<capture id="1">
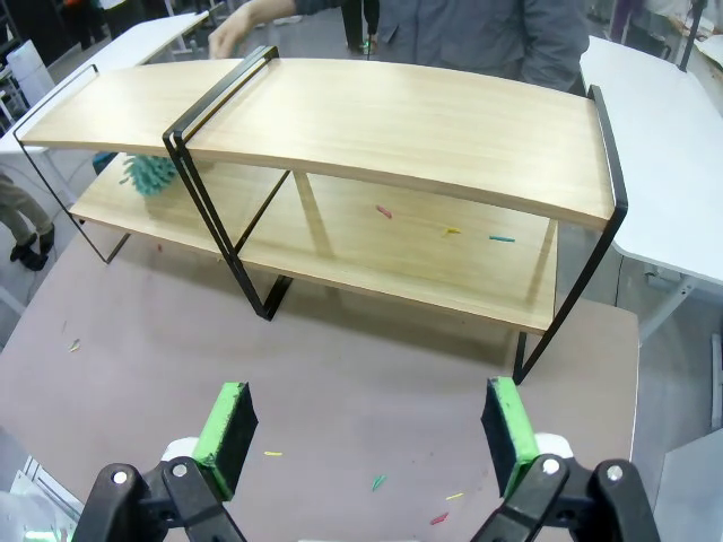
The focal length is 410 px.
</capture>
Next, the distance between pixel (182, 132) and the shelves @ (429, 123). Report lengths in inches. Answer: Somewhere around 9.4 inches.
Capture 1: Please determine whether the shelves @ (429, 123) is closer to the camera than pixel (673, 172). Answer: Yes.
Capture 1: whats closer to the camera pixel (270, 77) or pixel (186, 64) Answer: That's pixel (270, 77).
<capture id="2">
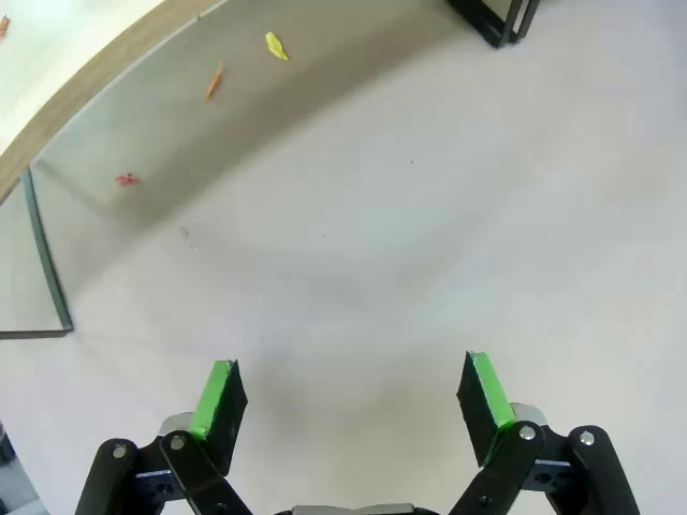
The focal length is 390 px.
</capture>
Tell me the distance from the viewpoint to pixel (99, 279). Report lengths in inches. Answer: That's 10.4 inches.
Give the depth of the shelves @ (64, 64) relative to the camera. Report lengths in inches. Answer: Approximately 3.7 inches.
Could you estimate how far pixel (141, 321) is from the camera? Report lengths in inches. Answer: 10.1 inches or so.
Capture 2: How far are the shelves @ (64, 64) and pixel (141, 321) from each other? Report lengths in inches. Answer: approx 8.0 inches
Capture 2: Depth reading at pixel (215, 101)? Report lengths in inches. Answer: Roughly 10.4 inches.
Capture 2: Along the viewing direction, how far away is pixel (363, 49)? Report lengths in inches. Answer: Pixel (363, 49) sits about 9.9 inches away.
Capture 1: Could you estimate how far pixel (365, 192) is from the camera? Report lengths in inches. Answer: It's about 22.2 inches away.
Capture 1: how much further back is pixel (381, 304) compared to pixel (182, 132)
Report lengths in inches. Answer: 11.2 inches farther.
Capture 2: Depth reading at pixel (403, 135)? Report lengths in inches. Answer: Looks like 9.5 inches.
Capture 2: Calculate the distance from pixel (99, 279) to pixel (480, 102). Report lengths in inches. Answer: Somewhere around 12.2 inches.
